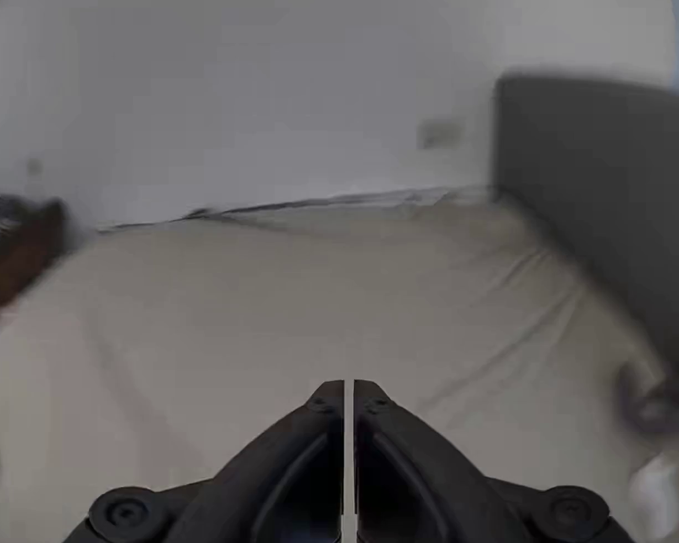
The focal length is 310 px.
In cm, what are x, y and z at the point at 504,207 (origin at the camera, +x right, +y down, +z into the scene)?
(63.9, -24.0, 109.0)

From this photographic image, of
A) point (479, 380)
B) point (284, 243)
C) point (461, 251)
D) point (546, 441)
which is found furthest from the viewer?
point (284, 243)

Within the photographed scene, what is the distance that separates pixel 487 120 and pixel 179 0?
1383 millimetres

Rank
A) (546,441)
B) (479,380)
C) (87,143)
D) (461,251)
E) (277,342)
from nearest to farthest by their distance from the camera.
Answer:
(546,441) < (479,380) < (277,342) < (461,251) < (87,143)

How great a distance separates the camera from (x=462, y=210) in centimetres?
111.1

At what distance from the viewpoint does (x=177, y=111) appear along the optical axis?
1.110 meters

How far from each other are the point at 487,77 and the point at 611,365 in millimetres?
1119

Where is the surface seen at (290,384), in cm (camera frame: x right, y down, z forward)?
(-8.3, 19.1, 50.9)

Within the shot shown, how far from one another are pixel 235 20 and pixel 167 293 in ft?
3.421

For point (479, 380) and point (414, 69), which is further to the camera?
point (414, 69)

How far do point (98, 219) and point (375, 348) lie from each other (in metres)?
1.654

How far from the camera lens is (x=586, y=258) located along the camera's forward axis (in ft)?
2.063

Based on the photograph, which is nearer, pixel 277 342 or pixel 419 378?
pixel 419 378

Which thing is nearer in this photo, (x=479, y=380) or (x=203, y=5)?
(x=479, y=380)

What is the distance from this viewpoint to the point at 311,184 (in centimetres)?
129.0

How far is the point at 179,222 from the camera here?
121.7 cm

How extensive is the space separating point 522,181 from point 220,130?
1183 mm

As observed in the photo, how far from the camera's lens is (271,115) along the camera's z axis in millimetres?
1136

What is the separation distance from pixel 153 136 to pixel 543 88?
1.512 m

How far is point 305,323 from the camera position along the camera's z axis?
640 millimetres

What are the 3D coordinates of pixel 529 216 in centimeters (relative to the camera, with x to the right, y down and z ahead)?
(63.1, -17.8, 91.3)

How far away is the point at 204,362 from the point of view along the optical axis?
552 mm

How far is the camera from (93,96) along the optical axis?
1.033m
